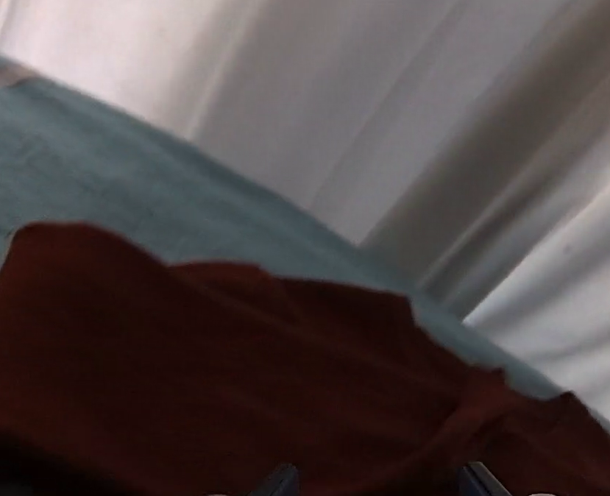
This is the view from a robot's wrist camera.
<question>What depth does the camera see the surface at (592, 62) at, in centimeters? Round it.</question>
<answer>36 cm</answer>
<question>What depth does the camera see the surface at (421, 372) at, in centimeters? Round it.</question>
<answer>34 cm</answer>
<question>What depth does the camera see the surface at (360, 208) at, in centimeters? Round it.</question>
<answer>47 cm</answer>
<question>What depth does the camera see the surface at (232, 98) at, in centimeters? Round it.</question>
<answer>44 cm</answer>
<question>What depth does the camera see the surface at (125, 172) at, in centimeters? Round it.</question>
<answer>37 cm</answer>
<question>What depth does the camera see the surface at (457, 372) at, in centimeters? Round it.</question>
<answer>36 cm</answer>
